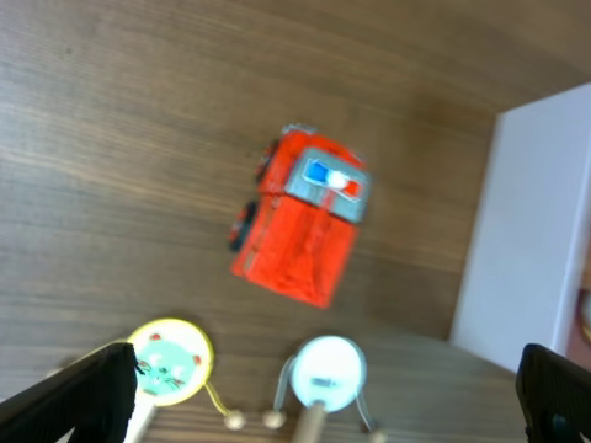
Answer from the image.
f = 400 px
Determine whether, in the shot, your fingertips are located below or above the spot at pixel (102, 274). Below
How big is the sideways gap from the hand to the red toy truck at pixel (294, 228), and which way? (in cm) Left: 1.7 cm
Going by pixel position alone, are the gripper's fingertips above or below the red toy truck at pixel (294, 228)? Below
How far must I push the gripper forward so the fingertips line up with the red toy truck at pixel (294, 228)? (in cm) 10.8 cm
